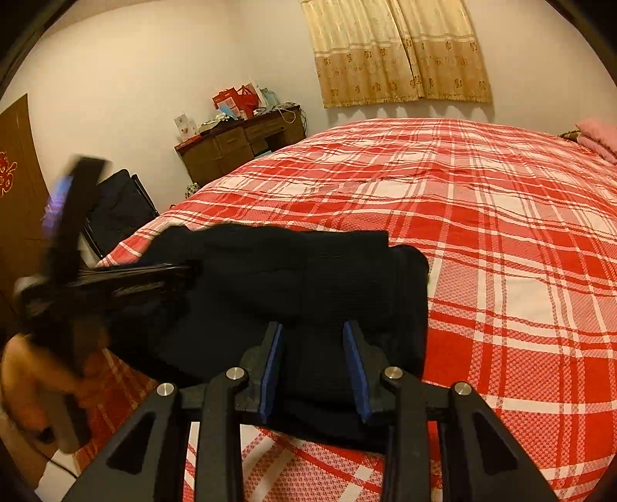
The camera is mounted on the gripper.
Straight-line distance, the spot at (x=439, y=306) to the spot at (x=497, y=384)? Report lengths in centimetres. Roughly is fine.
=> Around 7 cm, point to point.
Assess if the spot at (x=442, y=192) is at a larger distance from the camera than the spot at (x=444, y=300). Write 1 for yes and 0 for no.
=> 1
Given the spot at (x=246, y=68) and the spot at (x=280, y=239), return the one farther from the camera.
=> The spot at (x=246, y=68) is deeper.
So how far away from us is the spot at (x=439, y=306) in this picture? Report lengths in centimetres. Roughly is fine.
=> Somewhere near 14 cm.
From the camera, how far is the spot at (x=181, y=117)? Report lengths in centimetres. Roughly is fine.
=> Close to 146 cm.
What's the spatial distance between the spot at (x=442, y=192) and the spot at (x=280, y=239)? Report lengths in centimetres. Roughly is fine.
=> 22 cm or so.
